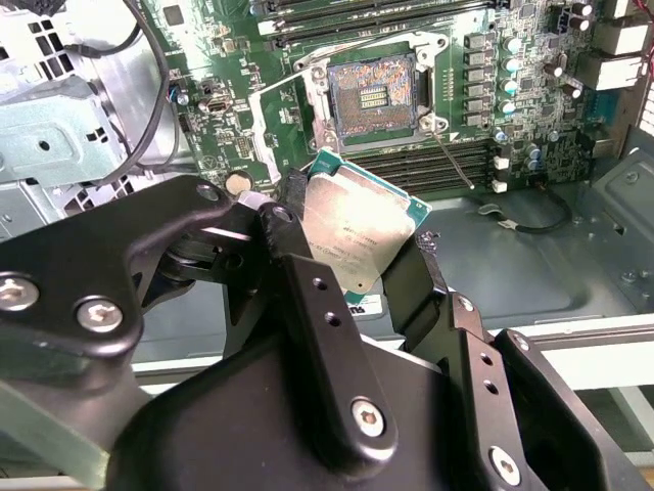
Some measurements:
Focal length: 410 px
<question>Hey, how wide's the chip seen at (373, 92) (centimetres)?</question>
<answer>5.8</answer>
